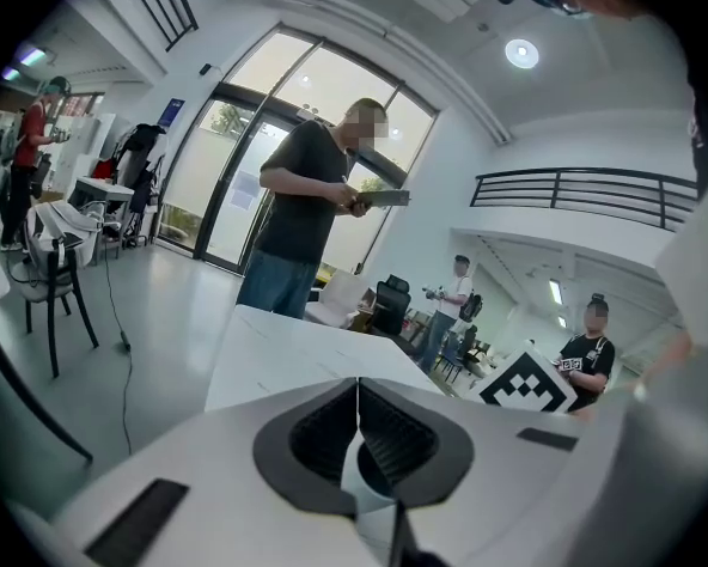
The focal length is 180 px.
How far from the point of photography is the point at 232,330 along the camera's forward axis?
1.345 feet

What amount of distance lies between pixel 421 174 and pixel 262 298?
3.196 meters

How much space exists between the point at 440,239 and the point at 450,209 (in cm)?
61.5

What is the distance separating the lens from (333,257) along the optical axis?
3040 millimetres

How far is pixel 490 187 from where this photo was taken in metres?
2.743

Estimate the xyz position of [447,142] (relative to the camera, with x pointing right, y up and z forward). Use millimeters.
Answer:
(1757, 2684, 2698)

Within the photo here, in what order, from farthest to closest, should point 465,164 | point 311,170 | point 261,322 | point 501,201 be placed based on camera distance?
1. point 465,164
2. point 501,201
3. point 311,170
4. point 261,322

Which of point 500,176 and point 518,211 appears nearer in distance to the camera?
point 518,211

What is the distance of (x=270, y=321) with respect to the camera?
545 millimetres

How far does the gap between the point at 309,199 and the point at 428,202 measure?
282.7 centimetres

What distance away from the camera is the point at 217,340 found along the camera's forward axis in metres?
1.276

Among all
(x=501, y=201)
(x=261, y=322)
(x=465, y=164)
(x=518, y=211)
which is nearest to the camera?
(x=261, y=322)

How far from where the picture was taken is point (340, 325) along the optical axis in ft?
5.515

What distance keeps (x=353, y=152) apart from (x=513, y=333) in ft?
22.361

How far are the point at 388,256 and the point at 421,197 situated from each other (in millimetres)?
1201

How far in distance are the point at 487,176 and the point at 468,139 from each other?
2.886ft

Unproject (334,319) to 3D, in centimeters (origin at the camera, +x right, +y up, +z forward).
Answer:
(-19.5, -35.9, 174.4)

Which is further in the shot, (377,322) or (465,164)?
(465,164)

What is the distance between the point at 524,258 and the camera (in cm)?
286.3

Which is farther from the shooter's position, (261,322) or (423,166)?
(423,166)

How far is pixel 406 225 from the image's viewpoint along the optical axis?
2924mm

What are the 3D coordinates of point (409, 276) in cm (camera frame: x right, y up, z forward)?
(100.4, 12.3, 317.4)

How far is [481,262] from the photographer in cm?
371.7
